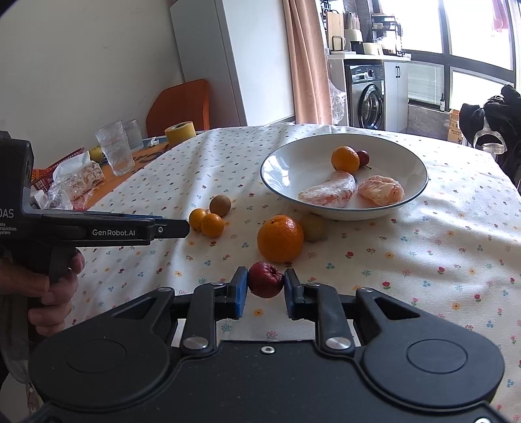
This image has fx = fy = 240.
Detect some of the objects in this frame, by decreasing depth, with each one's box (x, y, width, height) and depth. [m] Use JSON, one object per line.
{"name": "washing machine", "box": [345, 64, 40, 66], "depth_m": 1.519}
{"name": "clear plastic bag", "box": [329, 80, 18, 45], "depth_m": 1.341}
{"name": "orange chair", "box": [146, 79, 64, 58], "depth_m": 1.106}
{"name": "yellow-green round fruit", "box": [89, 146, 16, 17], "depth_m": 0.658}
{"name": "clear drinking glass", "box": [123, 119, 21, 32], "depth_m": 0.637}
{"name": "yellow tape roll", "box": [165, 121, 31, 28], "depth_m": 0.569}
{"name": "clear drinking glass", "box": [95, 120, 39, 56], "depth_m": 0.459}
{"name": "white plate", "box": [260, 134, 168, 87], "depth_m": 0.337}
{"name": "orange fruit", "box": [331, 146, 29, 27], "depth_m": 0.294}
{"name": "brown round fruit", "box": [209, 194, 23, 23], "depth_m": 0.285}
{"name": "orange fruit", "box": [189, 208, 18, 22], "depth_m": 0.268}
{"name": "orange fruit", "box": [201, 213, 24, 25], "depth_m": 0.255}
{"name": "raw chicken piece", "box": [298, 171, 58, 37], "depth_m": 0.250}
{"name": "yellow-green round fruit", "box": [299, 214, 26, 28], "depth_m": 0.226}
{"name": "raw chicken piece", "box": [358, 175, 46, 31], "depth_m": 0.225}
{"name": "orange fruit", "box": [257, 215, 47, 48], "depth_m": 0.202}

